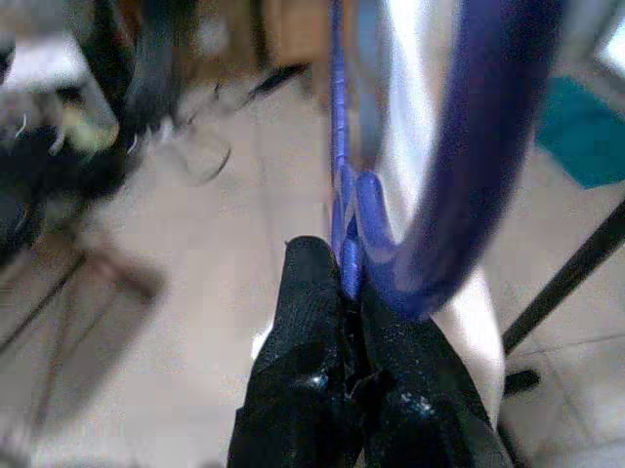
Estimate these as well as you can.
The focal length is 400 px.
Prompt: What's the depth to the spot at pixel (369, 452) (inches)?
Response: 2.5

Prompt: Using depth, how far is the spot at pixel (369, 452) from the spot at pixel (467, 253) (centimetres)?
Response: 4.1

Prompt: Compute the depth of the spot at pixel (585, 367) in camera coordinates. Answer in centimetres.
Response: 81.3

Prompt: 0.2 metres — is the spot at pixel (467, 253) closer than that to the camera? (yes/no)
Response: yes

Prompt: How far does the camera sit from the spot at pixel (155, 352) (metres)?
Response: 0.896

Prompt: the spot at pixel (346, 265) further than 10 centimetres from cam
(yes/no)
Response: no

